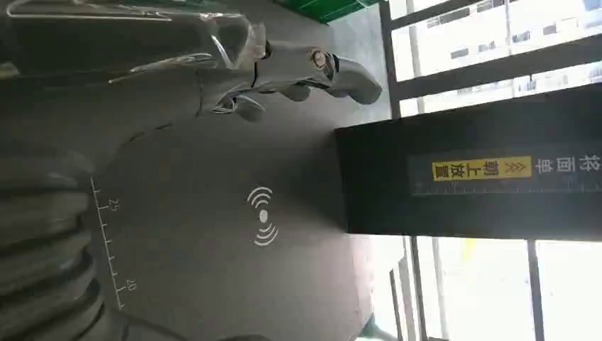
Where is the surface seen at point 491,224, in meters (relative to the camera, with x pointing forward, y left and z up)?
(0.316, -0.194, -0.054)

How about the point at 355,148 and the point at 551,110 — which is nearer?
the point at 551,110

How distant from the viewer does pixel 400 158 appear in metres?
0.366

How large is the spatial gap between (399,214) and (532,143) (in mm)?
156

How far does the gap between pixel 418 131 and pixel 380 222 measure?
4.95 inches

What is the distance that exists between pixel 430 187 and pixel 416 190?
0.017 m

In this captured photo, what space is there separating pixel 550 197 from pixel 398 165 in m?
0.149

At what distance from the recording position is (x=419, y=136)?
349mm

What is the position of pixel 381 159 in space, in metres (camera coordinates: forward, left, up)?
(0.380, -0.094, 0.016)

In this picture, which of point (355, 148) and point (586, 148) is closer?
point (586, 148)

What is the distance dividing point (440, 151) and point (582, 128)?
12.0 cm

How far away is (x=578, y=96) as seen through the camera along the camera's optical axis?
265 millimetres

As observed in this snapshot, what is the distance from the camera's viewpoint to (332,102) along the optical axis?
438mm

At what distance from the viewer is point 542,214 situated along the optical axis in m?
0.290

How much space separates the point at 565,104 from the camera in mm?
270

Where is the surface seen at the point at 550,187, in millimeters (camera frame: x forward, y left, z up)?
(284, -231, -15)

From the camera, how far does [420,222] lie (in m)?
0.360

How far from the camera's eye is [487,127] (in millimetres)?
308

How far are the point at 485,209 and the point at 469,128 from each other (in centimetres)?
8.7

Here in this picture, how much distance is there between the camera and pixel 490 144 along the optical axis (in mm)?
309
